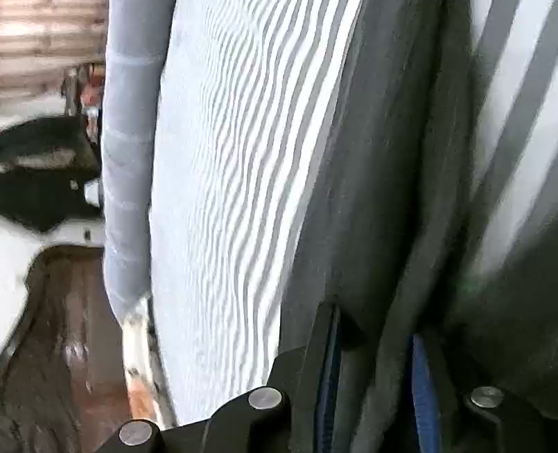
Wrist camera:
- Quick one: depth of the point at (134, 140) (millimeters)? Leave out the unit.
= 964
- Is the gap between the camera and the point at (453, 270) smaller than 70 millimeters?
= no
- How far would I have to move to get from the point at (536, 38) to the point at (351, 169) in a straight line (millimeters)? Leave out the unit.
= 62
